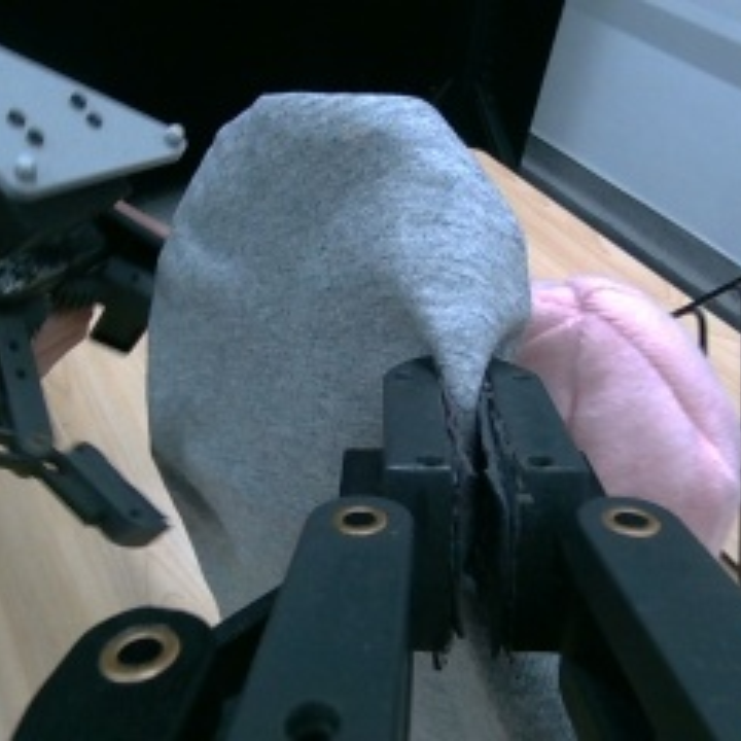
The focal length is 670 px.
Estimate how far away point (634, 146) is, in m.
1.620
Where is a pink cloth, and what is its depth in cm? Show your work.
Pixel: (615, 362)
Edges: (559, 283), (728, 530)
Apparent size = √((728 − 559)² + (530 − 283)²) = 299 px
Real size ≈ 10.9 cm
Depth = focal length × real size / apparent size = 670 × 10.9 / 299 = 24.4 cm
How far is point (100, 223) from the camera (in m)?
0.247
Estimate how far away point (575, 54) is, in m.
1.651
